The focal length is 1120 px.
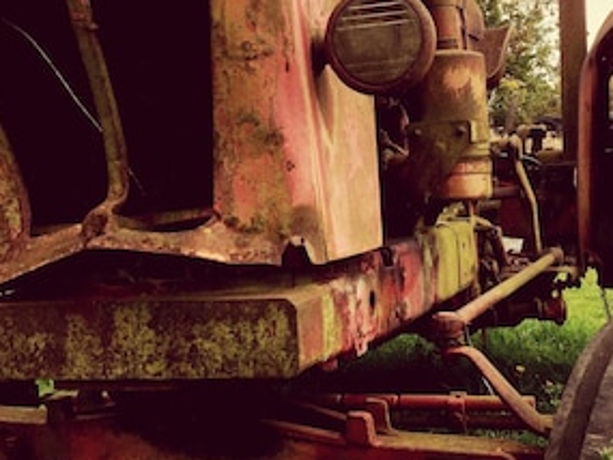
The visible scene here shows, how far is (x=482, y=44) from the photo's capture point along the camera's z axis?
409cm

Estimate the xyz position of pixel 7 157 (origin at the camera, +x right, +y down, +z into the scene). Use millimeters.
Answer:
(-644, -156, 2406)

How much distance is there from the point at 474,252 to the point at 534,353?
1960mm

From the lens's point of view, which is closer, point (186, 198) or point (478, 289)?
point (186, 198)

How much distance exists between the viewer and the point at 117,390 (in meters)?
2.50

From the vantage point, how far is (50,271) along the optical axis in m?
2.34

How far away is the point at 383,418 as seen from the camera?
2.33m

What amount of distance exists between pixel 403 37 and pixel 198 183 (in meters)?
0.56

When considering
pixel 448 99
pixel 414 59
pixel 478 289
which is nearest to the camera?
pixel 414 59

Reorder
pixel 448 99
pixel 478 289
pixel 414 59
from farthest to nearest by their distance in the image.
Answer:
pixel 478 289 → pixel 448 99 → pixel 414 59

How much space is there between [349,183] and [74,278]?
614mm

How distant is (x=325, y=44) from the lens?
2.20m

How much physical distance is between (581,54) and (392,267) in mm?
1594

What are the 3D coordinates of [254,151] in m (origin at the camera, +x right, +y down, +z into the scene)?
(-0.10, -0.15, 2.16)

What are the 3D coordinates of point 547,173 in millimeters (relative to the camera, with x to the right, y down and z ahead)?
(886, -211, 4095)

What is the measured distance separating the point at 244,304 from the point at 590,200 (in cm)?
163

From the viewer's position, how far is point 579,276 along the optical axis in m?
3.73

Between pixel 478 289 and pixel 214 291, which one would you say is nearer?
pixel 214 291

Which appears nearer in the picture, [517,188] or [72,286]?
[72,286]

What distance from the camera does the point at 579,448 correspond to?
1866mm

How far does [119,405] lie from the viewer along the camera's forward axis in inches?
99.3

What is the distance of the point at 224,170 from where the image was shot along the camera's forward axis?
217cm

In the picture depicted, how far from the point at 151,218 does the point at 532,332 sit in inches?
148
